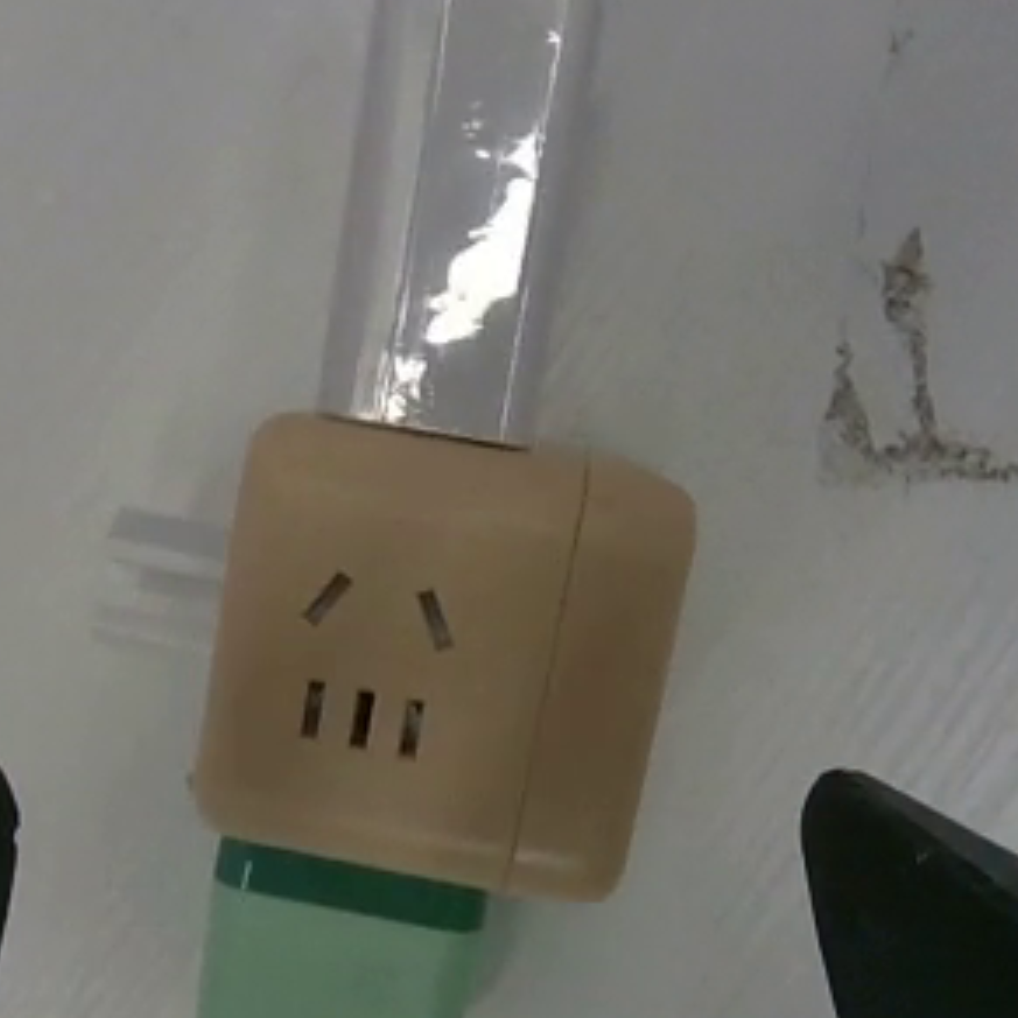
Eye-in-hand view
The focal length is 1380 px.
| the green block at (341, 970) to the tan socket cube at (449, 613) straight line (cm) | 6.4 |
| measured depth of the green block at (341, 970) (cm) | 20.5 |
| the tan socket cube at (449, 613) real width (cm) | 5.7 |
| measured depth of the tan socket cube at (449, 613) (cm) | 17.1 |
